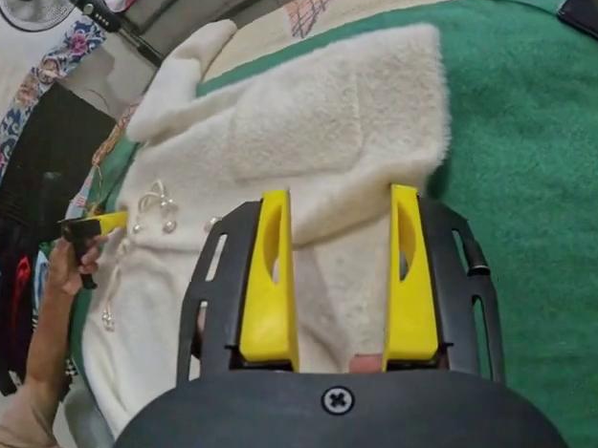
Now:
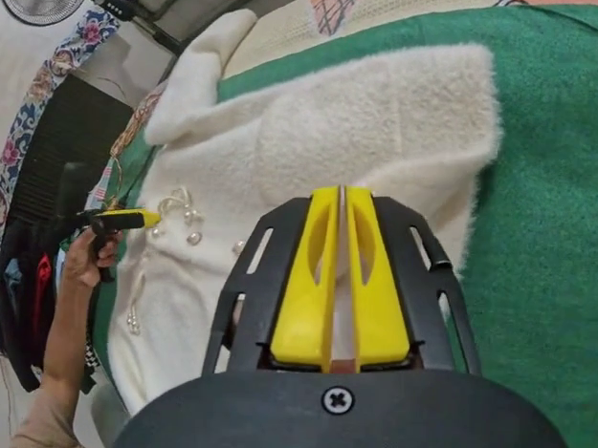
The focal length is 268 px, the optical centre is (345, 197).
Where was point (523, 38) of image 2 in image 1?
[472, 22]
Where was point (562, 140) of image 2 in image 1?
[510, 100]
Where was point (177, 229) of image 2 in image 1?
[154, 222]
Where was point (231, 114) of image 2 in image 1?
[208, 106]
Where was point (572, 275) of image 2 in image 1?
[533, 217]
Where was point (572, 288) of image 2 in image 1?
[535, 229]
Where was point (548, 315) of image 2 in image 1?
[514, 258]
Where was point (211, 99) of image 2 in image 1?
[190, 97]
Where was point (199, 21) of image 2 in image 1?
[182, 35]
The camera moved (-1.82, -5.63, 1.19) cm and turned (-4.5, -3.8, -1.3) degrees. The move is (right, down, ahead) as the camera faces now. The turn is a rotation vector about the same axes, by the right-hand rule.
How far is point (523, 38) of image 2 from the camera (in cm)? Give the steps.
Same point in image 1: (472, 22)
Lens distortion: too large to triangulate
Estimated depth ≈ 22.5 cm
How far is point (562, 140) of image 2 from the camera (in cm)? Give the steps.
Same point in image 1: (510, 100)
Lens distortion: too large to triangulate
Estimated depth ≈ 19.2 cm
